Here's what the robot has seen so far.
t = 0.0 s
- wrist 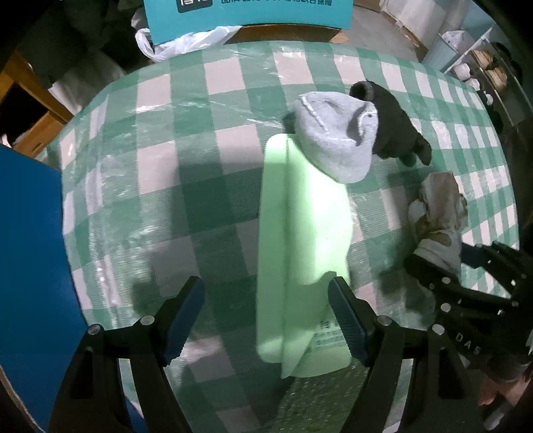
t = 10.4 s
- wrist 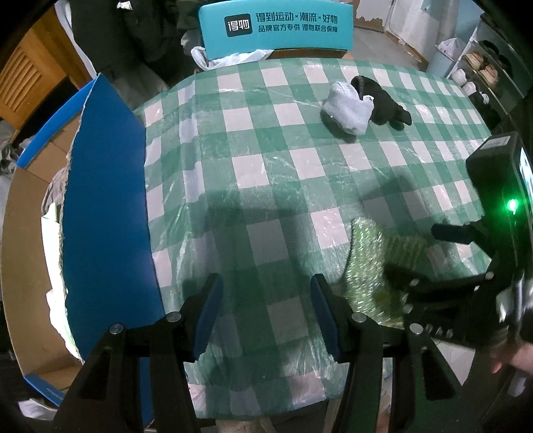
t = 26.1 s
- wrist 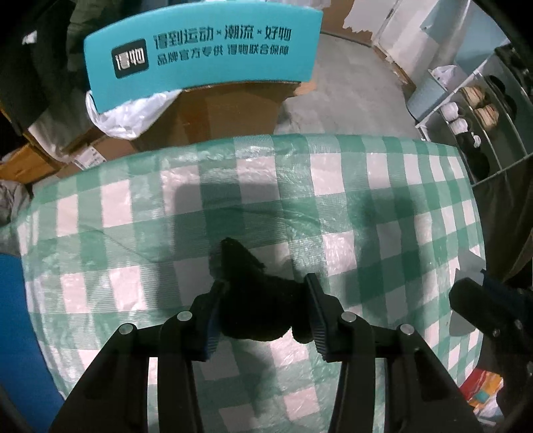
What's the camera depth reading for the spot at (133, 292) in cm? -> 13.0 centimetres
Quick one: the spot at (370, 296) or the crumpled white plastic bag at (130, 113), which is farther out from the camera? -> the crumpled white plastic bag at (130, 113)
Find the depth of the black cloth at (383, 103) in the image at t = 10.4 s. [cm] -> 18.5 centimetres
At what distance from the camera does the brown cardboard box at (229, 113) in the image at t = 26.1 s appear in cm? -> 33.7 centimetres
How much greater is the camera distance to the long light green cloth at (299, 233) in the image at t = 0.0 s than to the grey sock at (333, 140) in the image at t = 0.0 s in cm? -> 2.1 centimetres
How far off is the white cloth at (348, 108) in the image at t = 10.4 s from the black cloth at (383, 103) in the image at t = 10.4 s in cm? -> 6.7 centimetres
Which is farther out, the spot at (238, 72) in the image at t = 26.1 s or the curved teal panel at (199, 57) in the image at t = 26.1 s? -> the spot at (238, 72) in the image at t = 26.1 s
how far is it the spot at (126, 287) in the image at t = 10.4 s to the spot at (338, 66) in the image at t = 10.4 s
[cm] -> 36.7 centimetres
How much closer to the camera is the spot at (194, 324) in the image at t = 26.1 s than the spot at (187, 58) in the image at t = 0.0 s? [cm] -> 5.1 centimetres
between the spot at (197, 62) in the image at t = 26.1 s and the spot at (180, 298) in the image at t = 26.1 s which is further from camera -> the spot at (197, 62) in the image at t = 26.1 s
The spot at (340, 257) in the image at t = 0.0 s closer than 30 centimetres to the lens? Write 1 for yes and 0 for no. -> 1
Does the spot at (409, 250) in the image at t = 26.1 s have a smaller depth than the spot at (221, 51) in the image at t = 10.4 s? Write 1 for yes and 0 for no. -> 1
